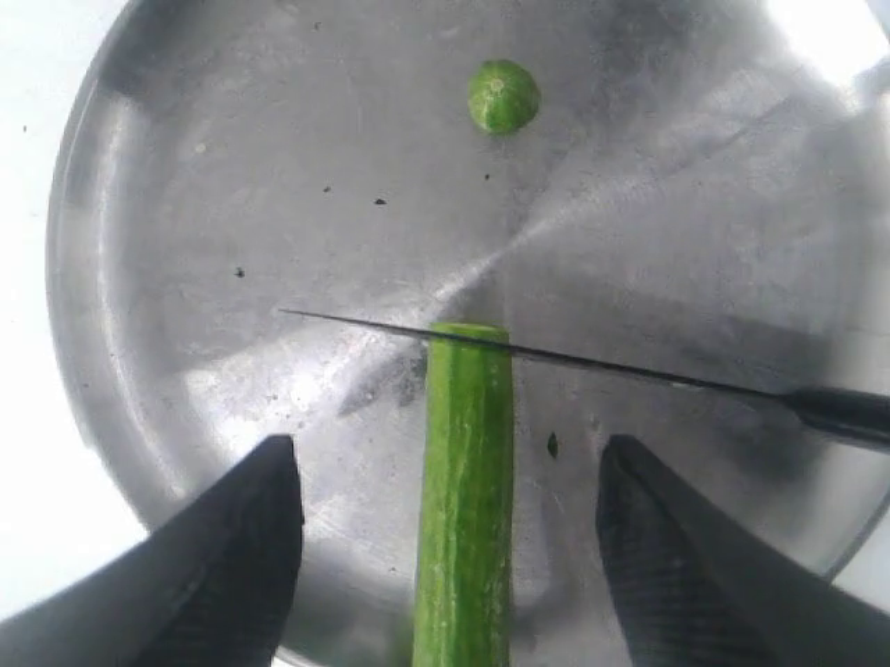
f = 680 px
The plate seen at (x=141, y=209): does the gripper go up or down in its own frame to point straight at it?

up

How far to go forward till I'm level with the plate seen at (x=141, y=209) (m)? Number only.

0.098

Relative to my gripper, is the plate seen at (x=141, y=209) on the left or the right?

left

